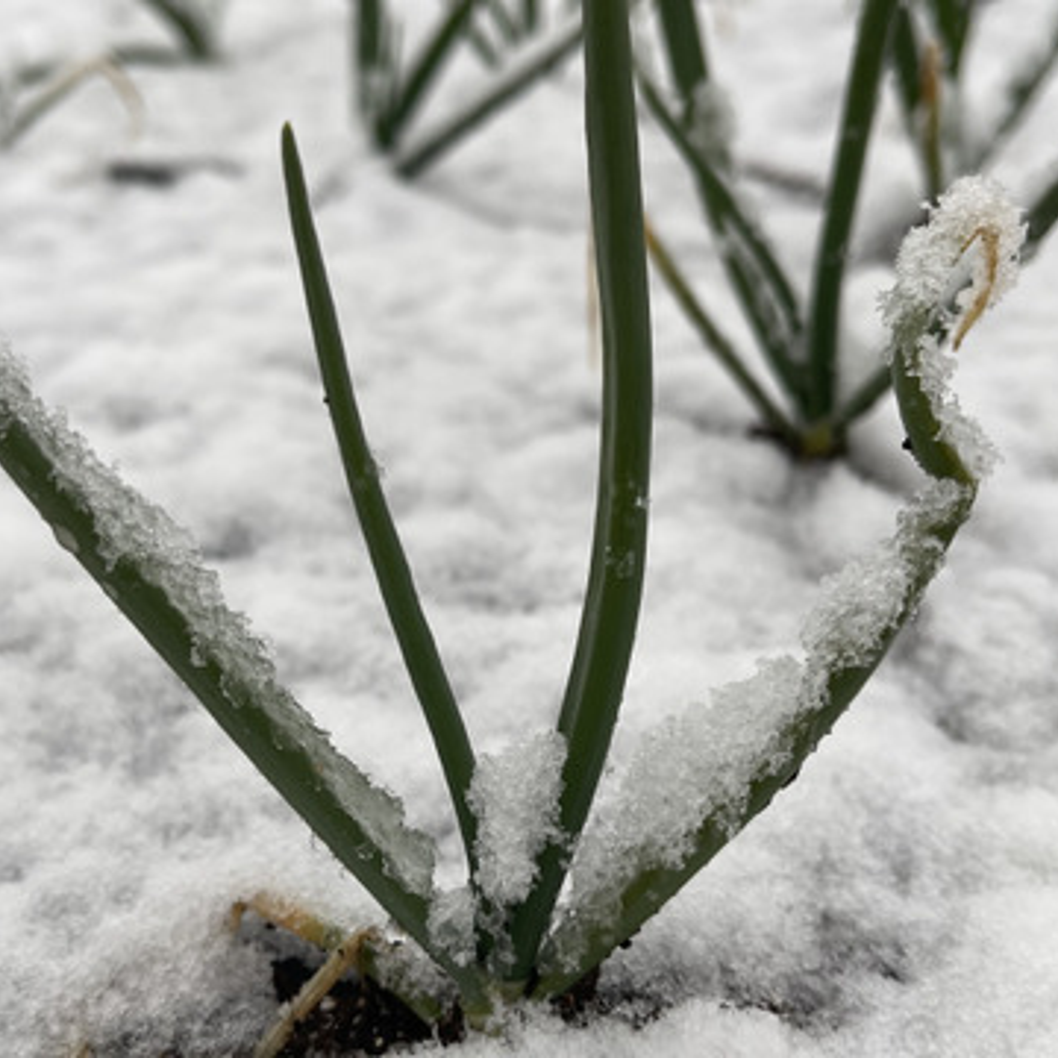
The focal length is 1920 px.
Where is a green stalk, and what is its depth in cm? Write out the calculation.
Position in the image: (818, 671)
Endpoints: (553, 994), (1006, 248)
Size in the image = sqrt((1006 - 553)^2 + (994 - 248)^2) = 873 px
Real size ≈ 15.4 cm
Depth = focal length * real size / size in the image = 1920 * 15.4 / 873 = 33.9 cm
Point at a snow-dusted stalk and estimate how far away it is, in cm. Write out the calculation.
Position in the image: (841, 627)
Endpoints: (559, 991), (1018, 216)
Size in the image = sqrt((1018 - 559)^2 + (991 - 216)^2) = 901 px
Real size ≈ 16.0 cm
Depth = focal length * real size / size in the image = 1920 * 16.0 / 901 = 34.1 cm
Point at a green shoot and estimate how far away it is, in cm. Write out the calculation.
Position in the image: (380, 515)
Endpoints: (286, 127), (474, 868)
Size in the image = sqrt((474 - 286)^2 + (868 - 127)^2) = 764 px
Real size ≈ 13.6 cm
Depth = focal length * real size / size in the image = 1920 * 13.6 / 764 = 34.2 cm
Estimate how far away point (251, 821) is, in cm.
41.5
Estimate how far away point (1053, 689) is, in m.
0.448
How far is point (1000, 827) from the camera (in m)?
0.406
